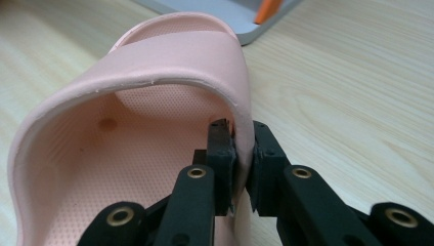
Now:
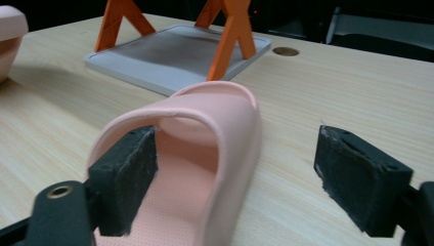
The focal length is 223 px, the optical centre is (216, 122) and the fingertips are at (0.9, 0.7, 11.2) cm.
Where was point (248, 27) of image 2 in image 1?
out of view
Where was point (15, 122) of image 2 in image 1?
[14, 53]
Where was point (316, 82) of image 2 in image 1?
[393, 31]
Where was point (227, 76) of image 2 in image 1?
[280, 13]
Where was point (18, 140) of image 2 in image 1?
[20, 79]
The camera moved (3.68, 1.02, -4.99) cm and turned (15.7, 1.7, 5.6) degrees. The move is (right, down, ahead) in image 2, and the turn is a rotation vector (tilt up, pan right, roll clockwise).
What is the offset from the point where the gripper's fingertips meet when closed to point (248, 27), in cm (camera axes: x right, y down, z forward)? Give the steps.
Same point in image 1: out of view, so can't triangulate
Estimated depth ≈ 31.6 cm
Right of the camera = (x − centre x) × depth / focal length = (248 − 216) × 31.6 / 223 = 4.5 cm
Down from the camera = (y − centre y) × depth / focal length = (27 − 122) × 31.6 / 223 = -13.5 cm
From the fingertips = (right, down, depth) − fingertips = (4.5, -13.5, 31.6) − (0.9, 0.7, 11.2) = (3.6, -14.2, 20.4) cm
Between the fingers? no
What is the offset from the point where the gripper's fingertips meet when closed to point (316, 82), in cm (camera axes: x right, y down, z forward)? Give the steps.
Same point in image 1: (393, 31)
Lens distortion: small
With the camera's turn undone = (393, 31) rotated by (-15.7, -1.7, -5.6) degrees = (364, 83)
Disparity in x = 364 − 316 = 48 px
Pixels from centre = 364 − 216 = 148 px
Depth = (focal length × move right − pixels from centre × move ahead) / disparity = (223 × 3.68 − 148 × (-4.99)) / 48 = (820.64 − (-738.52)) / 48 = 1559.16 / 48 = 32.5 cm
Right of the camera = (x − centre x) × depth / focal length = (316 − 216) × 32.5 / 223 = 14.6 cm
Down from the camera = (y − centre y) × depth / focal length = (82 − 122) × 32.5 / 223 = -5.8 cm
From the fingertips = (right, down, depth) − fingertips = (14.6, -5.8, 32.5) − (0.9, 0.7, 11.2) = (13.7, -6.5, 21.3) cm
Between the fingers? no
